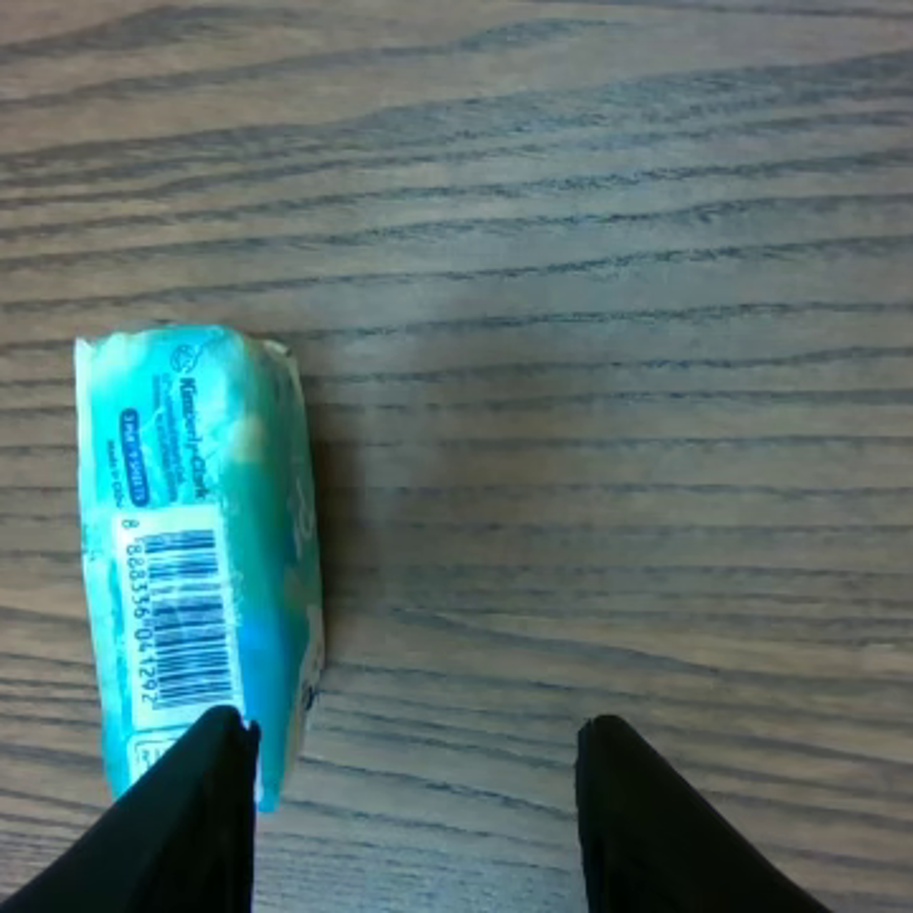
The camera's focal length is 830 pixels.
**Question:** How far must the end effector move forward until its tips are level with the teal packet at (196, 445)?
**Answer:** 3.7 cm

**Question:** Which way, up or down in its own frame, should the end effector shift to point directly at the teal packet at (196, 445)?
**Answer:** up

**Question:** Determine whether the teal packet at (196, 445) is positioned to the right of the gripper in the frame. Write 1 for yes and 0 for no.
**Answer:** 0

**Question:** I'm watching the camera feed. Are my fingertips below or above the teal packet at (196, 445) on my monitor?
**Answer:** below

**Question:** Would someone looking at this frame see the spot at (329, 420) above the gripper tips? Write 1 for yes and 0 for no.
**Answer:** 1

